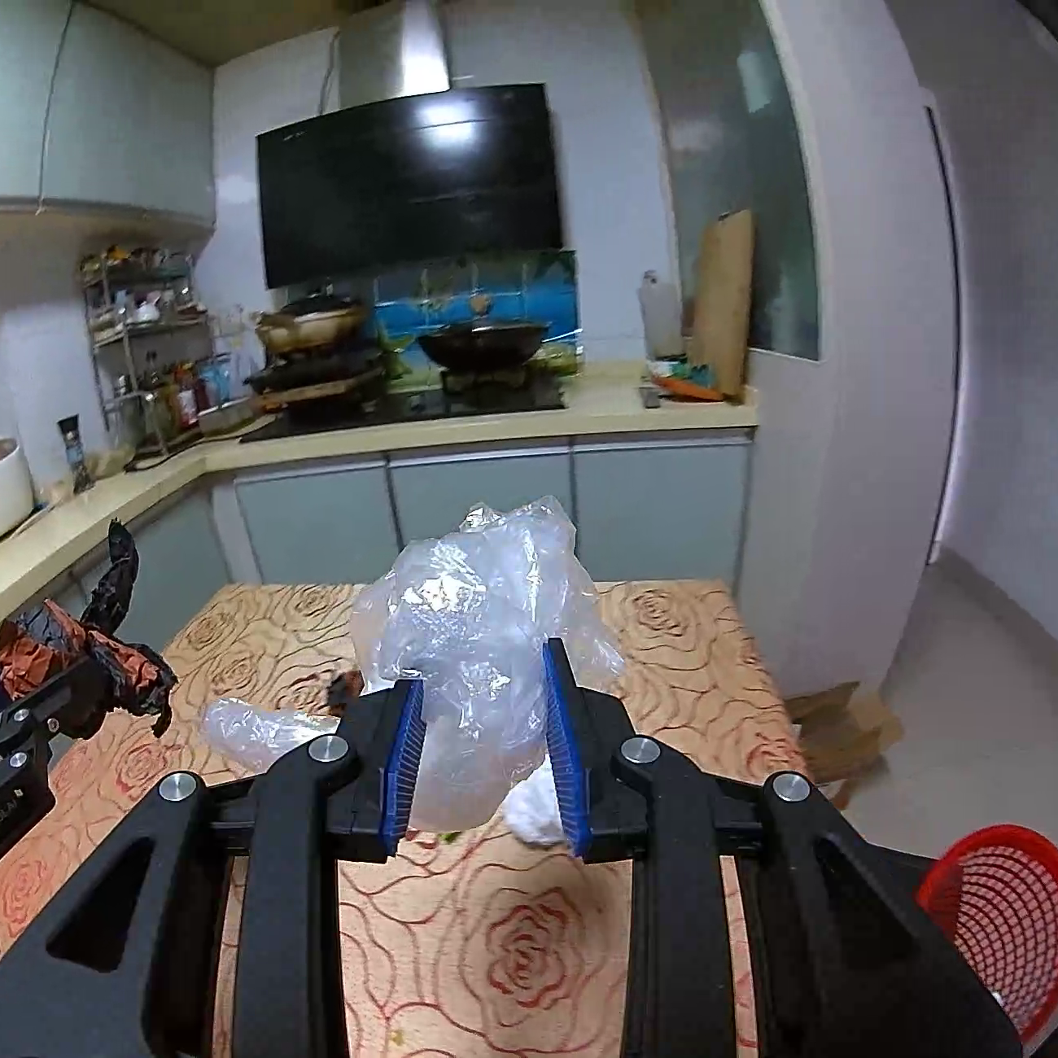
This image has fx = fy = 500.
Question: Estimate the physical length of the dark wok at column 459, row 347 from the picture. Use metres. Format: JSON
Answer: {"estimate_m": 0.265}

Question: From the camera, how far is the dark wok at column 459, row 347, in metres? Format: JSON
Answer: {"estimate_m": 1.005}

